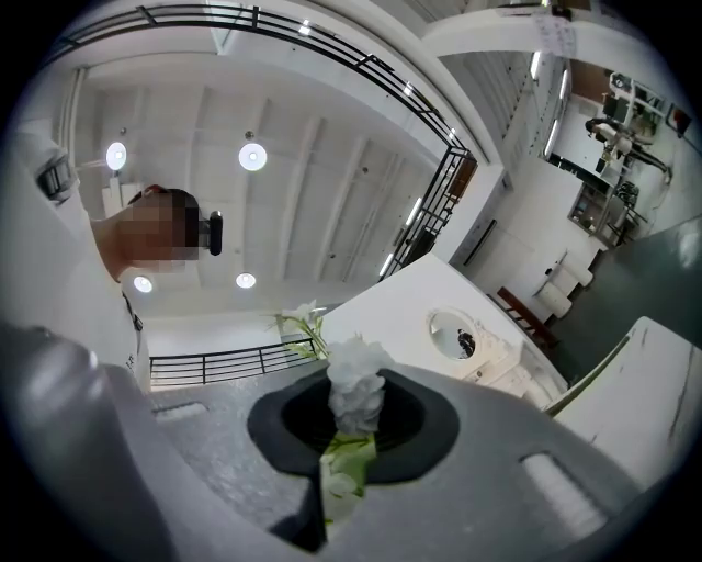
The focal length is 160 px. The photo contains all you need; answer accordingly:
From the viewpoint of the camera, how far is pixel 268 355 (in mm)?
3974

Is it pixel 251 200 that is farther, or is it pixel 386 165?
pixel 386 165

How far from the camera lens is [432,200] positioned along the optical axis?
11.222 ft

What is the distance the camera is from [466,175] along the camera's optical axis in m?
2.710

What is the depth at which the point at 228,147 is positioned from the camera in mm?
2813

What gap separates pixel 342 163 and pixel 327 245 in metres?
2.834

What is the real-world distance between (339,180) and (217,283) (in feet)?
17.406

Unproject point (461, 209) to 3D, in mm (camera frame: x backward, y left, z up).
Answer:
(-2800, -2082, 1345)

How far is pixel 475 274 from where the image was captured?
3387 mm

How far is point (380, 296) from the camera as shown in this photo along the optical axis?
95.69 inches

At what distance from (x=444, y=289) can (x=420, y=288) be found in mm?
299

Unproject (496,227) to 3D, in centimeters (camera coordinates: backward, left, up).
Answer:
(-298.6, -317.2, 112.3)

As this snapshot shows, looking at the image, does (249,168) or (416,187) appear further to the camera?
(416,187)

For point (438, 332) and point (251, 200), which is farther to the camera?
point (251, 200)

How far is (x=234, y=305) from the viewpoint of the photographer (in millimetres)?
4646

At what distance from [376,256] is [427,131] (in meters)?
5.222

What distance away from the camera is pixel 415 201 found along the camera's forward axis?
20.992 ft

